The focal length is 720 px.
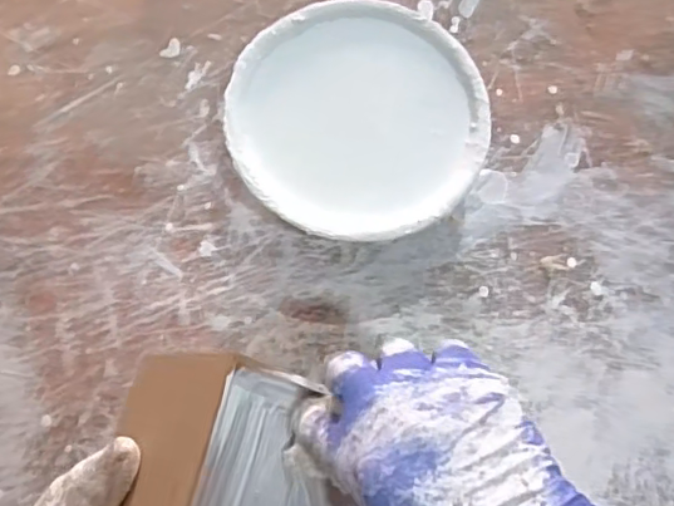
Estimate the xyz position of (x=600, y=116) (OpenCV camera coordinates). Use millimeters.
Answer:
(198, -104, 542)

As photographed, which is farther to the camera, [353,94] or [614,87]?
[614,87]

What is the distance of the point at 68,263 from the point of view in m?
0.499

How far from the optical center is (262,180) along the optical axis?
1.523 ft

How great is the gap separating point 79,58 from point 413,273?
0.996 ft

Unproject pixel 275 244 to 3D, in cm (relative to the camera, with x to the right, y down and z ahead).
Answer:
(-4.4, -0.7, 50.9)

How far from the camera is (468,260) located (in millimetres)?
514

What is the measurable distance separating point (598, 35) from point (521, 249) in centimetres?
19.4

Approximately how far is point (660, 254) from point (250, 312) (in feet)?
0.964

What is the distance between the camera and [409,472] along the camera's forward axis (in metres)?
0.280

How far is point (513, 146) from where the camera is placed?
21.21 inches

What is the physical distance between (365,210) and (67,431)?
0.791 feet

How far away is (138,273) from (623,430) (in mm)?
342

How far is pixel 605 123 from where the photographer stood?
0.541 meters

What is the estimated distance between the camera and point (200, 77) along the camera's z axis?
540mm

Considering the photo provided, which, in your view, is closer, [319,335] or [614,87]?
[319,335]

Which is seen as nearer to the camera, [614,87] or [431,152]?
[431,152]

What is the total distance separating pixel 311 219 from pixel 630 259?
233 millimetres

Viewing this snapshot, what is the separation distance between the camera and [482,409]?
0.958 feet

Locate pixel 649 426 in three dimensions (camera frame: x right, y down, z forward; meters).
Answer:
(0.204, 0.112, 0.484)

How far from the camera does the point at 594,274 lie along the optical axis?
1.683 ft
